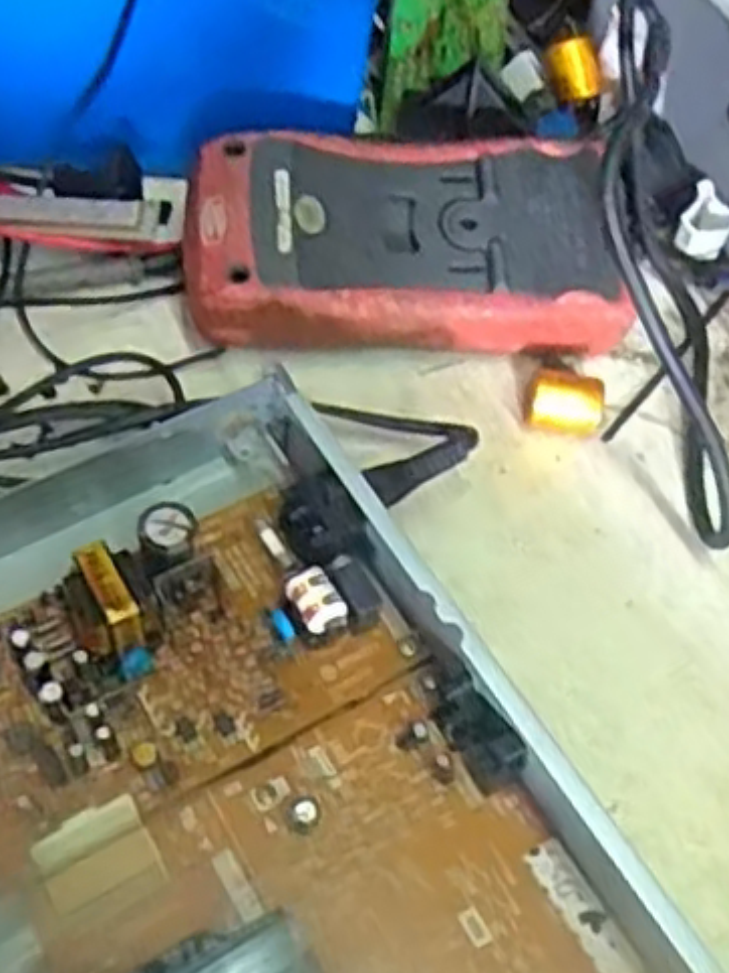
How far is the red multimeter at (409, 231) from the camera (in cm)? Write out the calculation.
Endpoints: (182, 239), (611, 248)
Real size: about 16.6 cm
Size in pixels = sqrt((611 - 182)^2 + (248 - 239)^2) = 429 px
Focal length: about 1130 px
Distance = focal length * real size / size in pixels = 1130 * 16.6 / 429 = 43.7 cm
